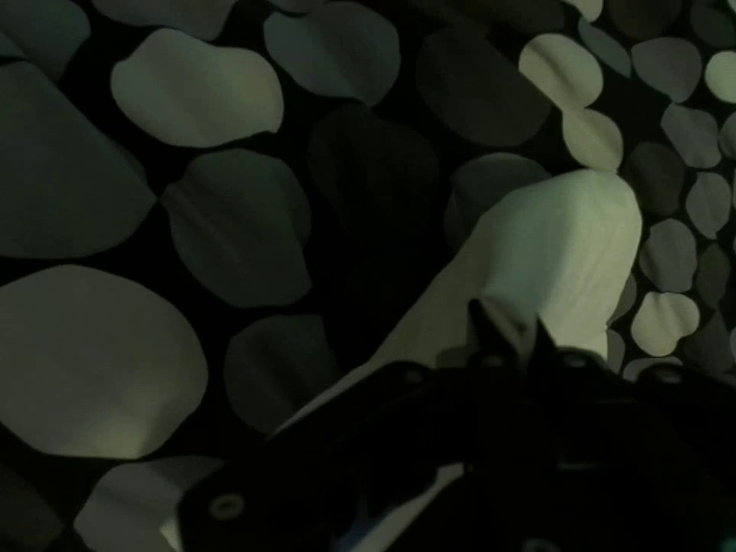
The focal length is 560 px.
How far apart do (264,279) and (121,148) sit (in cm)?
9.0

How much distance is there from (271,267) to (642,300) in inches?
10.23

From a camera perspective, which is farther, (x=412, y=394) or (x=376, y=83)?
(x=376, y=83)

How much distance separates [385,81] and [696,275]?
260 mm

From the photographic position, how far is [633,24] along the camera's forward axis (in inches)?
15.69

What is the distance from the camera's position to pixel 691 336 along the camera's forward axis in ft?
1.34

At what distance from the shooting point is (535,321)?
0.15 meters

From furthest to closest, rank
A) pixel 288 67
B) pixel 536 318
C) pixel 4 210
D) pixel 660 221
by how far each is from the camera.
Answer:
1. pixel 660 221
2. pixel 288 67
3. pixel 4 210
4. pixel 536 318

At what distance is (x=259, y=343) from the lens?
0.28 m

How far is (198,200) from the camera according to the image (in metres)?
0.27

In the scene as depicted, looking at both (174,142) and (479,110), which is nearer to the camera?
(174,142)

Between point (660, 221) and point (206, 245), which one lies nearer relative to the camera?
point (206, 245)

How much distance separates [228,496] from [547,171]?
306 mm

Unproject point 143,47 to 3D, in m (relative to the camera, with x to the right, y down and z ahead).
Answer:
(-0.116, -0.118, 0.298)

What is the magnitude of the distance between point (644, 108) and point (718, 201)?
0.09 metres

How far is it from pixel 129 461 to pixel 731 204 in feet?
1.41

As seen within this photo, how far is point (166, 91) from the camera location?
289mm

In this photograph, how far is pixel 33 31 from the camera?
283mm

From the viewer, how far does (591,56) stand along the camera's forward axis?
366 mm

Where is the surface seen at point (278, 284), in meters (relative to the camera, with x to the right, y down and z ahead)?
(-0.044, 0.004, 0.282)

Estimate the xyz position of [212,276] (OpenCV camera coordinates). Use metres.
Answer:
(-0.074, 0.000, 0.274)

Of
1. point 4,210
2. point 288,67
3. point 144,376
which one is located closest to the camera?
point 4,210

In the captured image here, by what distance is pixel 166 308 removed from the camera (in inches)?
10.66
